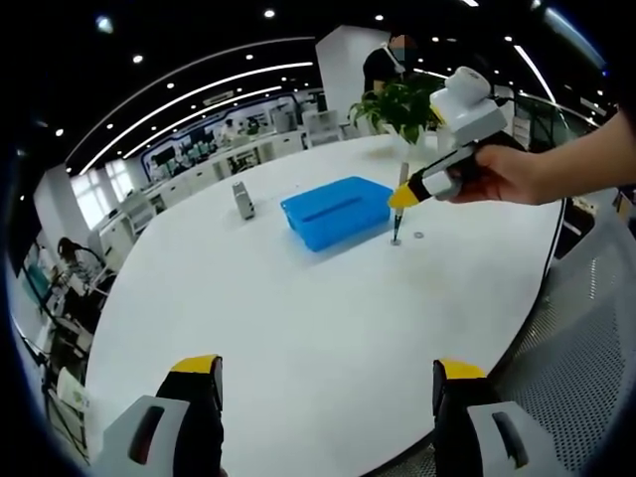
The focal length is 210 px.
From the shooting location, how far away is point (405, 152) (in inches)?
28.19

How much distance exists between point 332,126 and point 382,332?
2937 mm

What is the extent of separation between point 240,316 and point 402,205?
24.8cm

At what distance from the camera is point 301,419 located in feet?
0.472

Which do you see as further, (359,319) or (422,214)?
(422,214)

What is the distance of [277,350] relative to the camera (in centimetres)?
20.4

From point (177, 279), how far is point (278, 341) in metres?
0.279

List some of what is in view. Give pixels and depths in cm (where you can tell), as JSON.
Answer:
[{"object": "container", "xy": [338, 209]}, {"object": "small washer", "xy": [417, 236], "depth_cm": 31.1}, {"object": "tweezers", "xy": [397, 222], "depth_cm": 28.6}]

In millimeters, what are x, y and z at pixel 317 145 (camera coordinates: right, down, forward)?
(-167, -1512, 2534)

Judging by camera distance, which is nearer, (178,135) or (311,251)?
(311,251)

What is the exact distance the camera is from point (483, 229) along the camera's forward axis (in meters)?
0.295

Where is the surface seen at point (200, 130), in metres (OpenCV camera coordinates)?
(-3.309, -3.251, 3.861)

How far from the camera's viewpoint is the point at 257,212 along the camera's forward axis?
1.595ft

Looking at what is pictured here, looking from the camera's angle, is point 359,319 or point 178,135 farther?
point 178,135

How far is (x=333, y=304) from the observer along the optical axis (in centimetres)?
24.0

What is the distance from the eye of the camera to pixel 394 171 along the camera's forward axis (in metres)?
0.553

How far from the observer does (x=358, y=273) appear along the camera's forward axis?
27.2 cm

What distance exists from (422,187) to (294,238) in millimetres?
230
